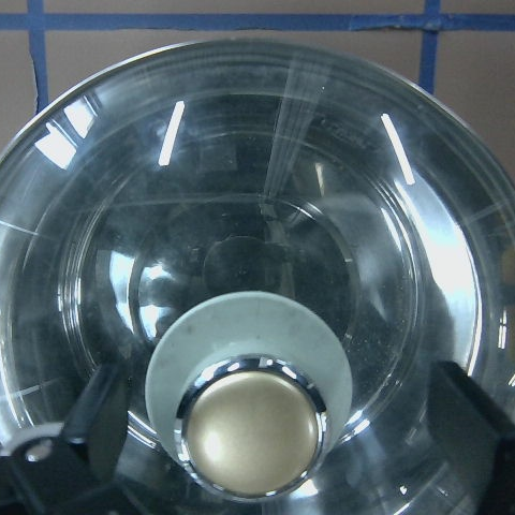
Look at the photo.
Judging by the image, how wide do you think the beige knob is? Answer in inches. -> 1.5
